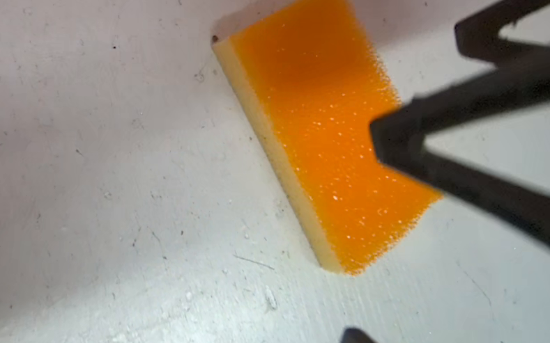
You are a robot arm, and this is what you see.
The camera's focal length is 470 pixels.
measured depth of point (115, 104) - 195 mm
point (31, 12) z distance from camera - 174 mm
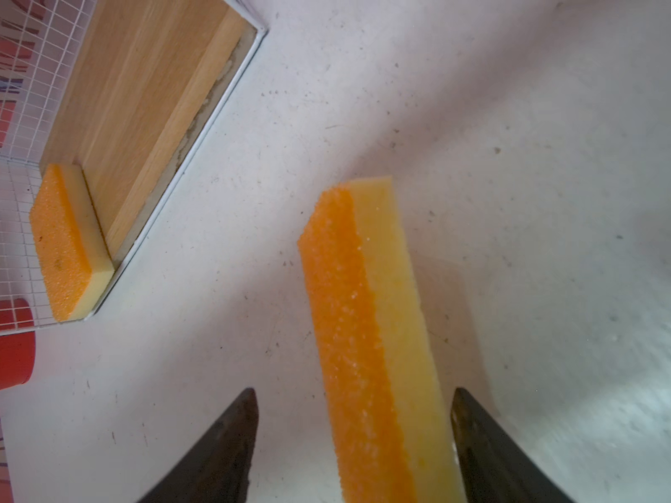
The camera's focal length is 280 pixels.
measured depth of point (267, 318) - 174 mm
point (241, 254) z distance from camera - 186 mm
